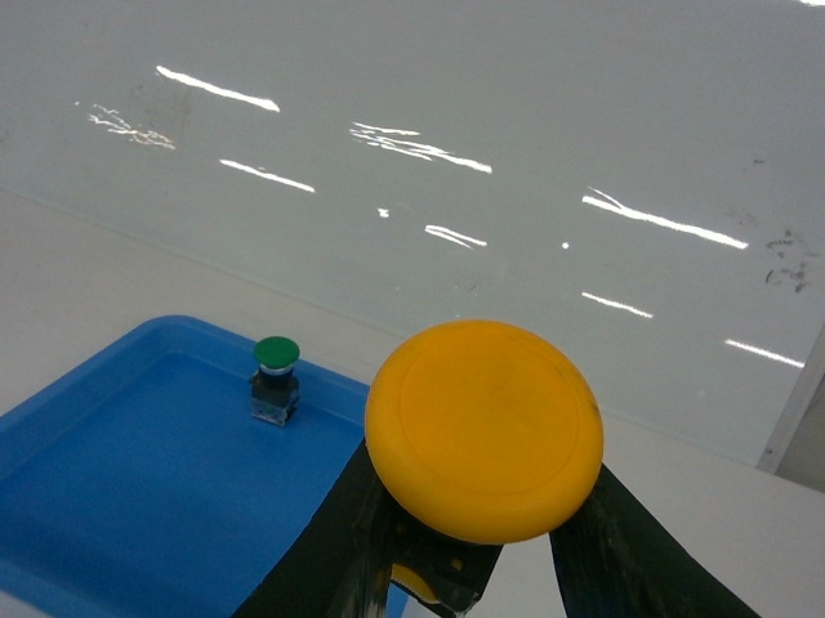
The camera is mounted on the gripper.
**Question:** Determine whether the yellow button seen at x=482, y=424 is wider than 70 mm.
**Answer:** No.

